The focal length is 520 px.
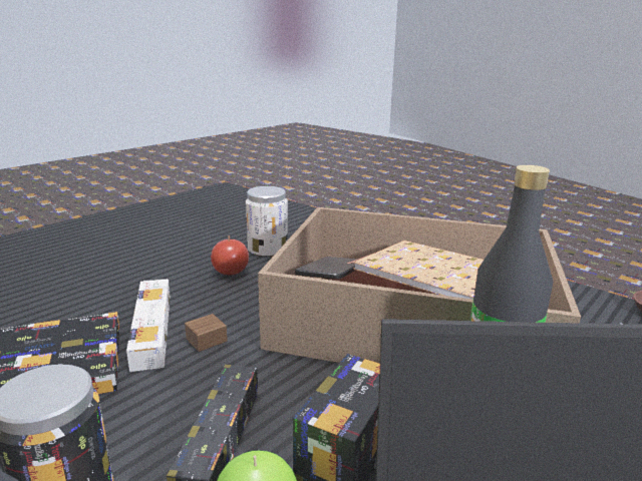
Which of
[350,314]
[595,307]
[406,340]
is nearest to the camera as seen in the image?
[406,340]

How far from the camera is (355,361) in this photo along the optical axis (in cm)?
57.0

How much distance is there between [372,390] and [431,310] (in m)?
0.162

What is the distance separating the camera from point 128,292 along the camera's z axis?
89.3 cm

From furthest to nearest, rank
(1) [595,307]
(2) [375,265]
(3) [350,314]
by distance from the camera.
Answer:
(1) [595,307], (2) [375,265], (3) [350,314]

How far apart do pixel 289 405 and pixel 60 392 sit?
0.287 m

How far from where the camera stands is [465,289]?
69.4 centimetres

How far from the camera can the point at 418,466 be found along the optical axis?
0.425 meters

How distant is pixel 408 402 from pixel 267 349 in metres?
0.351

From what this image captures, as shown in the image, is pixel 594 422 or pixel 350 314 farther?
pixel 350 314

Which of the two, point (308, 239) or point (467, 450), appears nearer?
point (467, 450)

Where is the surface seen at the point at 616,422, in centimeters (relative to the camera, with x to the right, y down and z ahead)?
(23.9, 14.7, 41.8)

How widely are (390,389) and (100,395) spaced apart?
15.90 inches

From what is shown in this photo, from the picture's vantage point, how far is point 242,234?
115.4 cm

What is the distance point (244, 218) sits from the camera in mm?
1253

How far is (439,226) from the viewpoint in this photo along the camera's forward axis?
90.6cm

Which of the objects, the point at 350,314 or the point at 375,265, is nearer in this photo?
the point at 350,314

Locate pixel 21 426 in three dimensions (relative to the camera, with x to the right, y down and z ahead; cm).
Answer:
(-22.0, 13.7, 38.0)

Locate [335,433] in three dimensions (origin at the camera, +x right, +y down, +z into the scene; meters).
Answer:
(0.013, 0.175, 0.467)

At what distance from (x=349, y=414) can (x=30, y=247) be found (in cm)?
87.1

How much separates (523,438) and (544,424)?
20mm

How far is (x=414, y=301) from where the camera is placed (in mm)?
647

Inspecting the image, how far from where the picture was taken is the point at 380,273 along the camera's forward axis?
0.756 metres
